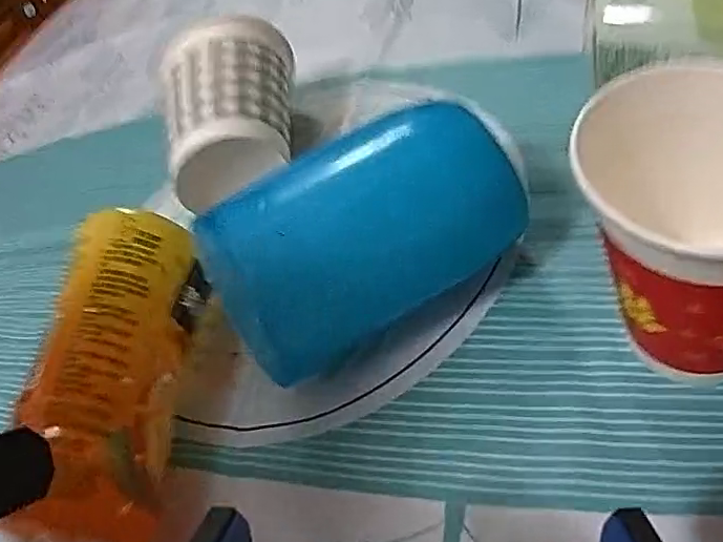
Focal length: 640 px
> Turn the photo upside down with a half-turn. Is the blue plastic cup at <338, 244> then to the right or left of the red paper cup at <717, 172>?
right
> If each half of the frame held a separate inventory, which half's inventory, left or right, would be missing the red paper cup at <717, 172>?
left
> Does a leftward nudge carry the orange juice container at <99, 395> away from the centre or toward the centre of the image?
away from the centre
